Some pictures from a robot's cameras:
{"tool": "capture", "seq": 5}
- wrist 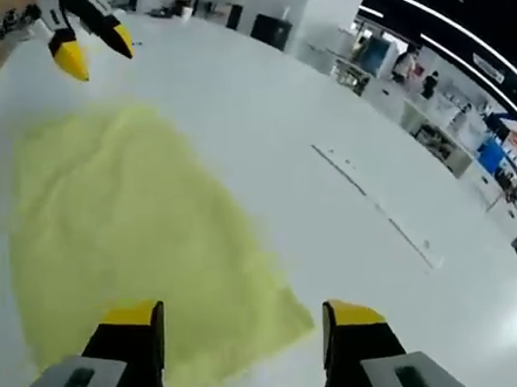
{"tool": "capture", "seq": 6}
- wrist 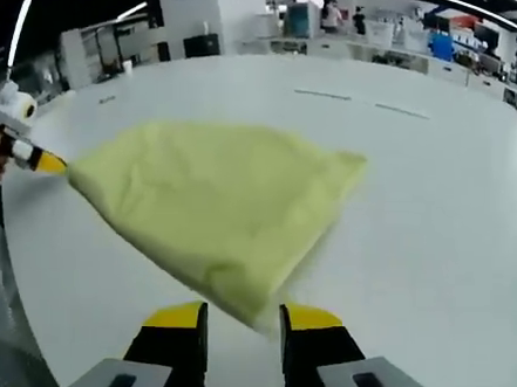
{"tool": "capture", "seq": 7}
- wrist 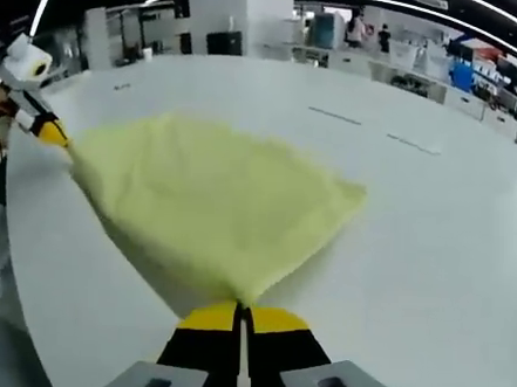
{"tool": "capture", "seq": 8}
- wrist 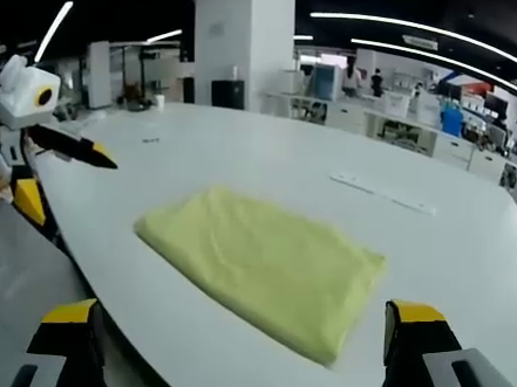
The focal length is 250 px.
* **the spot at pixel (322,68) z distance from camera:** 231.4 centimetres
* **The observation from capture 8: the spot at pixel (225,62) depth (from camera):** 292.6 centimetres
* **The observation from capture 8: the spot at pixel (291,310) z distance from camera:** 27.3 centimetres
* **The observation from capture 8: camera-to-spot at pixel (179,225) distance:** 40.6 centimetres
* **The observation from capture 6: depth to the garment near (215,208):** 21.6 centimetres
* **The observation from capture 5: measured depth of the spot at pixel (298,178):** 33.6 centimetres
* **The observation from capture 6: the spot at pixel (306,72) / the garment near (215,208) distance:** 62.1 centimetres
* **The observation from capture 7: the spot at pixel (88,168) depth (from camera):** 27.2 centimetres
